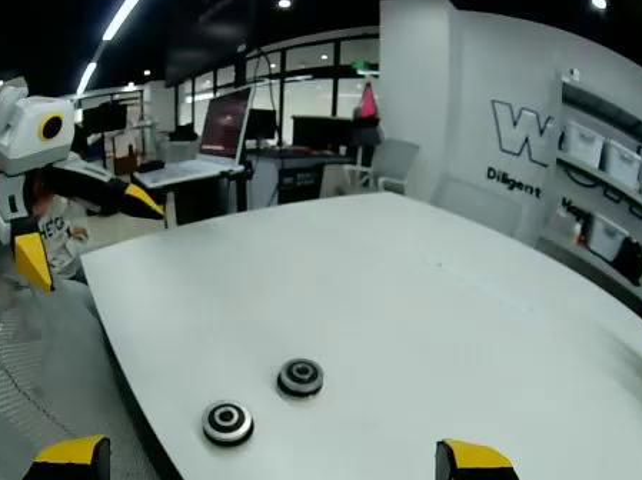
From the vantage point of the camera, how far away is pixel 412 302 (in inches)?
17.47

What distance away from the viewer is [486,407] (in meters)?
0.260

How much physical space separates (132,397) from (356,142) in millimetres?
2466

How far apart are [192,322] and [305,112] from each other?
379.8 cm

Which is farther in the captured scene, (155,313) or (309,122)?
(309,122)

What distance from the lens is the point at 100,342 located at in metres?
0.276

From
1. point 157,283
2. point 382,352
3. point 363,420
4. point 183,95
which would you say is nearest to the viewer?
point 363,420

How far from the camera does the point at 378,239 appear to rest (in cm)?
67.9

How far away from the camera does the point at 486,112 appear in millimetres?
1953

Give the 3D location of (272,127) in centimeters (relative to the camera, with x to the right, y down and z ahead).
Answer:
(-41.2, -105.3, 265.1)

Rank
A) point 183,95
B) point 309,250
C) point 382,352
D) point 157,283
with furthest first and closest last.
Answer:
point 183,95, point 309,250, point 157,283, point 382,352

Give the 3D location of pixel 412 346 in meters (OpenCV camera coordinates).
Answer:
(0.117, 0.126, 0.347)

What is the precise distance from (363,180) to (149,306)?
227.2 centimetres

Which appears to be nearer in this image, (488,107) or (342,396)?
(342,396)

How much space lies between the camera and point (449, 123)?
2068 millimetres

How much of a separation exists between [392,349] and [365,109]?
2.370 metres

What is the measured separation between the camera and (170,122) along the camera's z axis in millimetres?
4309

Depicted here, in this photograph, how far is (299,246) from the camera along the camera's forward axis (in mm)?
579

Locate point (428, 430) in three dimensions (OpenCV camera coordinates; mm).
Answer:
(109, 171, 231)

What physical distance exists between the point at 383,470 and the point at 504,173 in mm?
2384

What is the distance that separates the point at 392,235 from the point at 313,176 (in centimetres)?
174.7

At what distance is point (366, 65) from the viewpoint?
298.9 cm
